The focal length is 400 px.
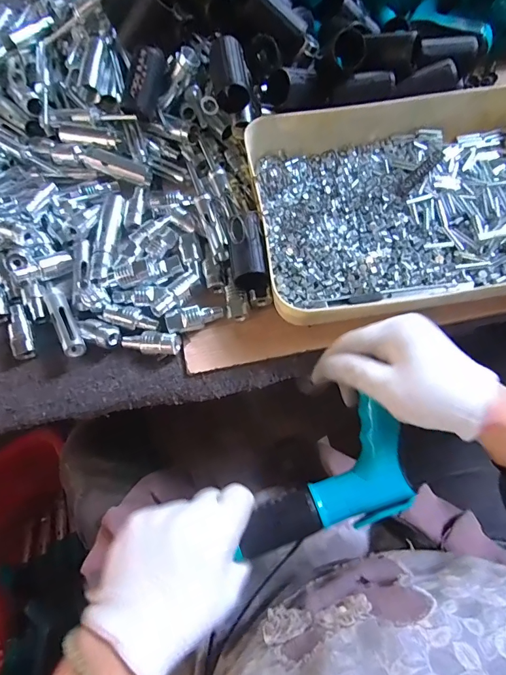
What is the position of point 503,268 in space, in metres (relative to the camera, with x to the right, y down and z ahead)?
(0.214, -0.059, 0.340)

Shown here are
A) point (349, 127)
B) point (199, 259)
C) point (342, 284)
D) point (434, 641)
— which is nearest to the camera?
point (434, 641)

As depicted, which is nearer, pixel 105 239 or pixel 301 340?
pixel 301 340

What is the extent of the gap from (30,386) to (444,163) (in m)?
0.471

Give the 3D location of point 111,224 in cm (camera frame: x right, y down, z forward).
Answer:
(-14.6, -11.6, 40.9)

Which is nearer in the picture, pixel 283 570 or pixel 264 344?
pixel 264 344

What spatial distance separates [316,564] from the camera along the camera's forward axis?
43.5cm

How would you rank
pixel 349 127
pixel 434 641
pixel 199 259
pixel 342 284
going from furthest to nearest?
1. pixel 349 127
2. pixel 199 259
3. pixel 342 284
4. pixel 434 641

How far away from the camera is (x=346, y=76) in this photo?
0.399 meters

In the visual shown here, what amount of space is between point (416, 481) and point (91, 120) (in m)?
0.555

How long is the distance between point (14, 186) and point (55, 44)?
0.204 metres

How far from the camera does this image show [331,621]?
0.763 feet

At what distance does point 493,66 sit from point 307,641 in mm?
637

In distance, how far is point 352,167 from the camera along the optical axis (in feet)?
1.401

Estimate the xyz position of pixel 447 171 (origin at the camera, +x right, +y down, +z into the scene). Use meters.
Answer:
(0.206, -0.176, 0.419)

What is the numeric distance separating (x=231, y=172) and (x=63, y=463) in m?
0.401

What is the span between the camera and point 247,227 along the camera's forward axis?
350 mm

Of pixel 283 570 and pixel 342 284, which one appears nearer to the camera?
pixel 342 284

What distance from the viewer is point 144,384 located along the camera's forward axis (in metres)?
0.357

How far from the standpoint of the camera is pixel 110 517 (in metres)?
0.448

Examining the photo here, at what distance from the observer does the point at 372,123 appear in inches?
16.74

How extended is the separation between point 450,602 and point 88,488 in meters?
0.400

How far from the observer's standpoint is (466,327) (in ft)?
1.287
